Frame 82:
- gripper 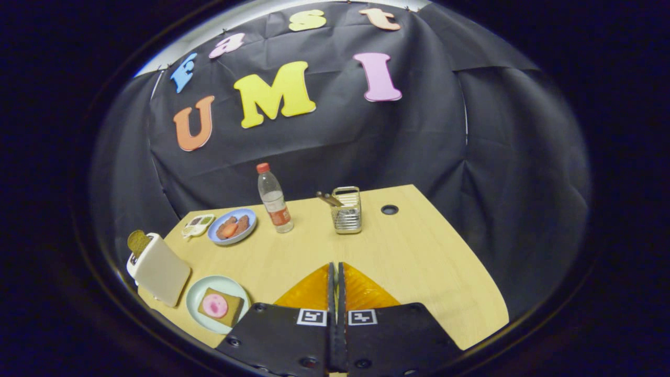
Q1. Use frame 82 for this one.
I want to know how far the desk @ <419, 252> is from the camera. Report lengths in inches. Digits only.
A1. 13.1

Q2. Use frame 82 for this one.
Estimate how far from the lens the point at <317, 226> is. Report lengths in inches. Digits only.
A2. 19.5

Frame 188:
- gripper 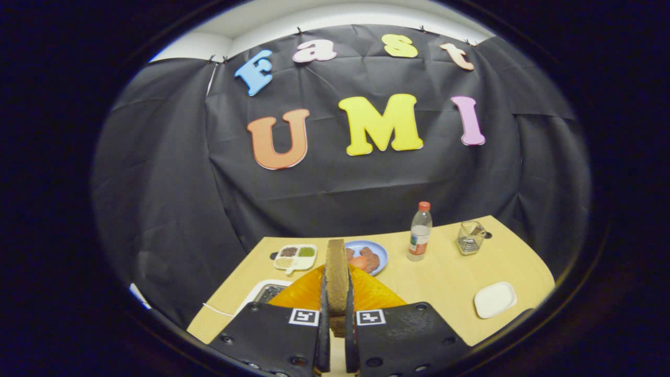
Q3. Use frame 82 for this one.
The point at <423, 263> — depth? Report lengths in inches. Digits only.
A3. 11.7

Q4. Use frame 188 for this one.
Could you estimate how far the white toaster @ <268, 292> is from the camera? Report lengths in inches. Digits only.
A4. 10.8

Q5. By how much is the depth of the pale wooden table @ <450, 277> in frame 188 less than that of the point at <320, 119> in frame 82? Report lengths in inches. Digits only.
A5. 10.9

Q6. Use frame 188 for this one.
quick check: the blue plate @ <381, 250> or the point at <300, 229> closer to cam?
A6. blue plate @ <381, 250>

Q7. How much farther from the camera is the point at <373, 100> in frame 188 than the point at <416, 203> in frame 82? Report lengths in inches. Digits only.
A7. 5.1

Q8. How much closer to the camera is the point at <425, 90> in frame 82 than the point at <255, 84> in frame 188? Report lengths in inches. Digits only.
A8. 3.6

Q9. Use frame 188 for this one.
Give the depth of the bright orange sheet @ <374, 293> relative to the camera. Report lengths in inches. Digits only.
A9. 3.5

